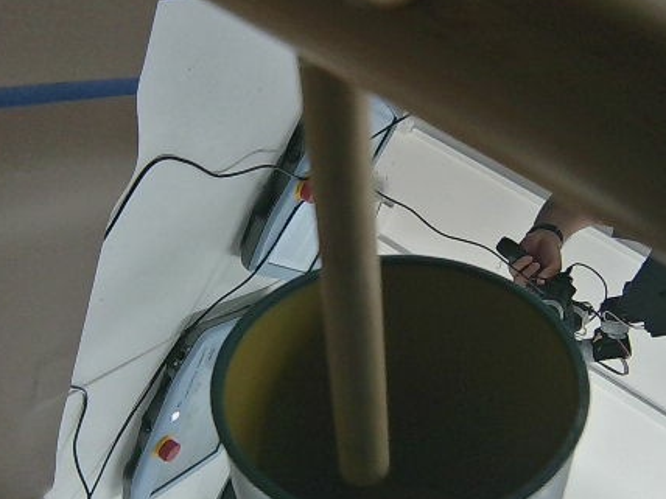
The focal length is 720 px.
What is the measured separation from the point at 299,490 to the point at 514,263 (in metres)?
1.085

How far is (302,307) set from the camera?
157mm

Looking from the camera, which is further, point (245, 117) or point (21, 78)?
point (245, 117)

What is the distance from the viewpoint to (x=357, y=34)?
0.274 feet

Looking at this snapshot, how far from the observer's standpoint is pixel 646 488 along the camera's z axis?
2.345m

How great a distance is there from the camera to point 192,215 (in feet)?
2.507

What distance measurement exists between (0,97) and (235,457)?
0.930ft

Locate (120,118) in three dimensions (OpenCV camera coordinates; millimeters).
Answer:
(-120, -74, 425)

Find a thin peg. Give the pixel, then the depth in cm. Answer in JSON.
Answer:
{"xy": [346, 297], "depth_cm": 10.7}

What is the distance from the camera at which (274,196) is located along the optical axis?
90.0cm

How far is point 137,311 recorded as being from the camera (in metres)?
0.775

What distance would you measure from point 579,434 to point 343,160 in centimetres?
6.7

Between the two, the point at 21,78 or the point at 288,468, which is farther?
the point at 21,78

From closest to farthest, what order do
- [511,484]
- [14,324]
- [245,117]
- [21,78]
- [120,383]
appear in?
[511,484]
[21,78]
[14,324]
[245,117]
[120,383]

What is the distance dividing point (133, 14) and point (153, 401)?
0.625 metres

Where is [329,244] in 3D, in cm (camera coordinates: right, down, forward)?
(-0.1, -0.1, 10.3)

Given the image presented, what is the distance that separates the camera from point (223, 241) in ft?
2.804

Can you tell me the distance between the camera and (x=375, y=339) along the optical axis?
11.3 cm
